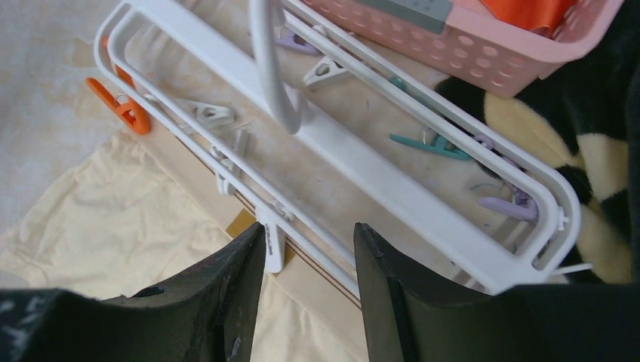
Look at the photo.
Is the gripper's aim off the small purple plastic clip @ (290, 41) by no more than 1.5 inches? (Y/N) Y
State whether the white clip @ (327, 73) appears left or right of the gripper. Right!
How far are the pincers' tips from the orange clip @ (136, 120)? About 20.9 centimetres straight-line.
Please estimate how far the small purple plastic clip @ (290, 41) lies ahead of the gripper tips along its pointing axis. Roughly 17.6 centimetres.
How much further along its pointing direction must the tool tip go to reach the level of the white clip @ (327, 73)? Roughly 15.4 centimetres ahead of the tips.
